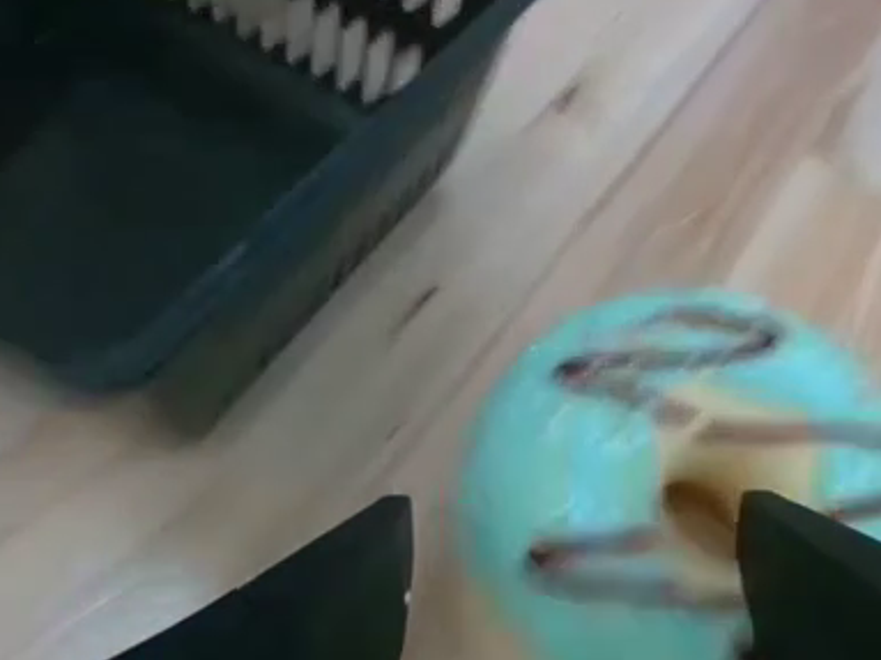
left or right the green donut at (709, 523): Right.
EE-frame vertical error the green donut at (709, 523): Down: 3 mm.
